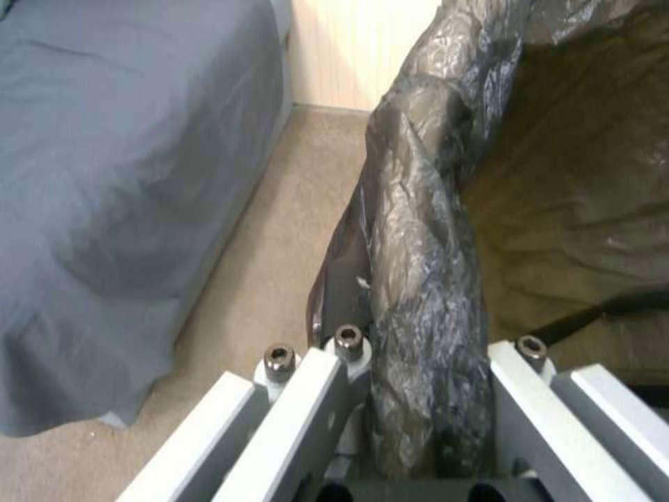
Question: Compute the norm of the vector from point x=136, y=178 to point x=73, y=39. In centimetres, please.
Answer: Estimated: 37.4 centimetres.

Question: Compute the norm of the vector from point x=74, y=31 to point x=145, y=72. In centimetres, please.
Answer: Estimated: 24.6 centimetres.

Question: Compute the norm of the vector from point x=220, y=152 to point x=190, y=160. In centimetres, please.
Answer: Estimated: 7.9 centimetres.

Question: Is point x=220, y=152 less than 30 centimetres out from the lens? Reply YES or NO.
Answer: NO

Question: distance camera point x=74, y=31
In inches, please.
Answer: It's 25.4 inches away.

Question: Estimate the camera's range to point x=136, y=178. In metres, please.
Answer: It's roughly 0.430 metres from the lens.

